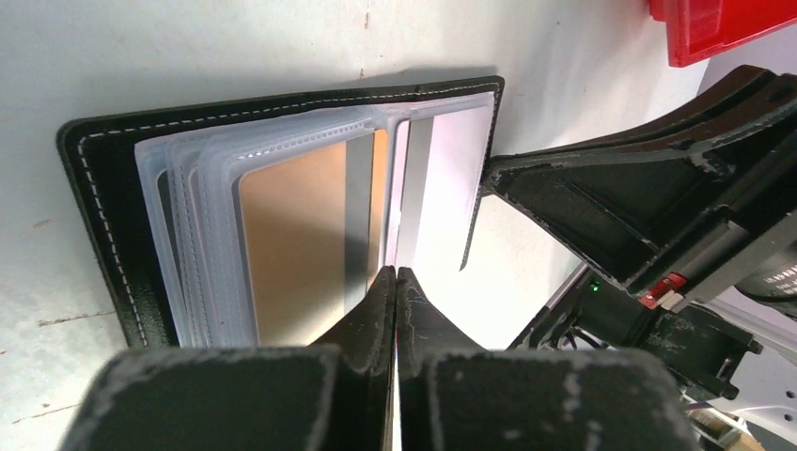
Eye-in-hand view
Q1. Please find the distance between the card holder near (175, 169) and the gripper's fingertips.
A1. 8.4 cm

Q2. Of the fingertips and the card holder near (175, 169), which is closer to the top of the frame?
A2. the card holder near (175, 169)

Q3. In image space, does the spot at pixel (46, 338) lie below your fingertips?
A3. yes

